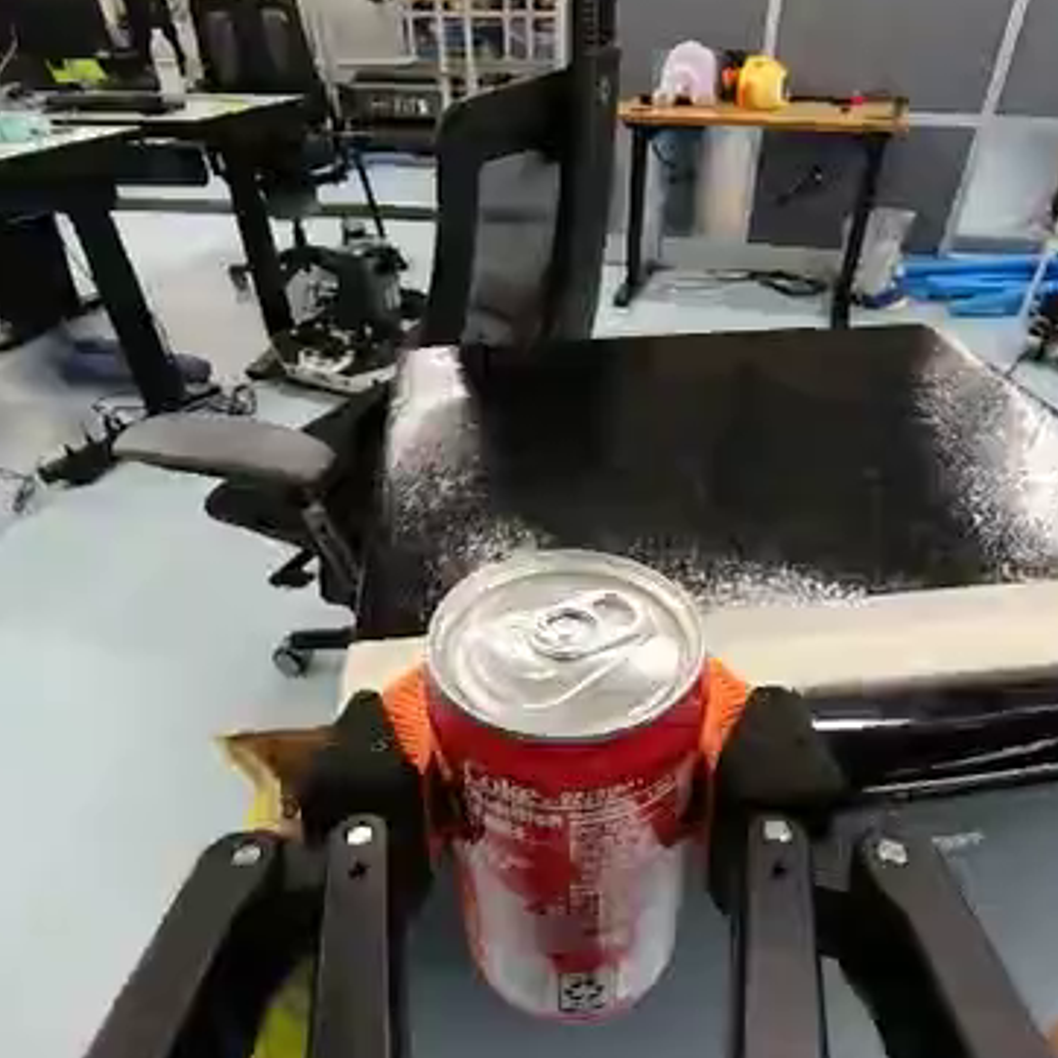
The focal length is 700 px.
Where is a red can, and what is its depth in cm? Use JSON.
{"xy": [565, 664], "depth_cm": 13.2}
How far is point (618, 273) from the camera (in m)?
3.34
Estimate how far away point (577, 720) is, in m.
0.12
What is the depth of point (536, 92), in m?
0.66
